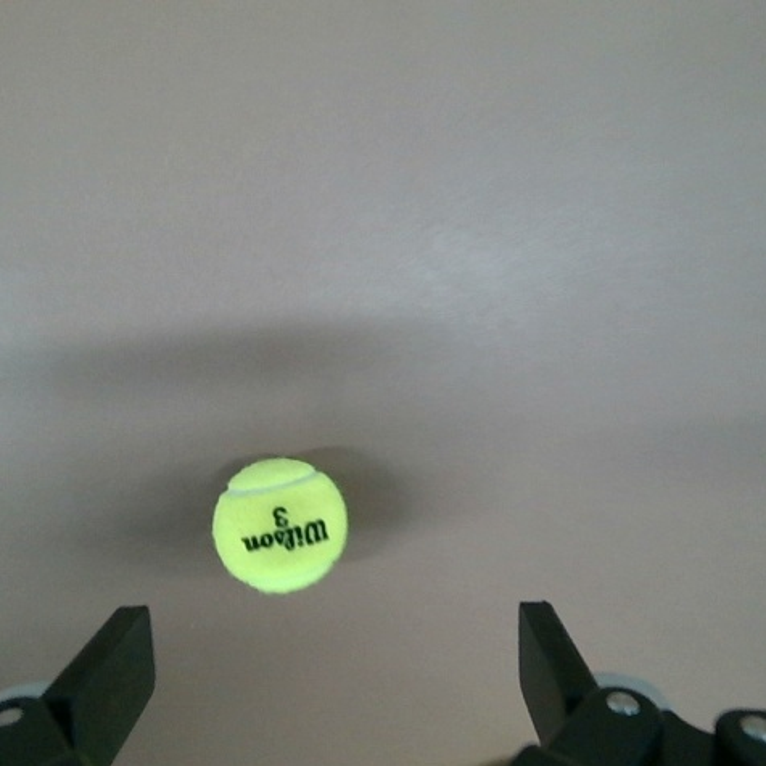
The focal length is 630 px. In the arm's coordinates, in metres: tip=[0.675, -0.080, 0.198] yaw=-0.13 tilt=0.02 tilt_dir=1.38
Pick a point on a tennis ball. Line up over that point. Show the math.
Tennis ball: pixel (282, 515)
Going straight down, the gripper lands at: (354, 461)
Gap right in the image ~ -0.034 m
Gap up in the image ~ -0.012 m
Image right, in the arm's axes = (cos(yaw), sin(yaw)) = (cos(-0.13), sin(-0.13)) = (0.992, -0.130)
Image up, in the arm's axes = (-sin(yaw), cos(yaw)) = (0.130, 0.992)
Move = gap right * image right + gap up * image up = -0.034 * (0.992, -0.130) + (-0.012) * (0.130, 0.992) = (-0.035, -0.007) m
Goal = tip + move = (0.675, -0.080) + (-0.035, -0.007) = (0.640, -0.087) m
Length of the move = sqrt((-0.035)**2 + (-0.007)**2) = 0.036 m
Already lined up (within 0.02 m)? 0.036 >= 0.02, so no
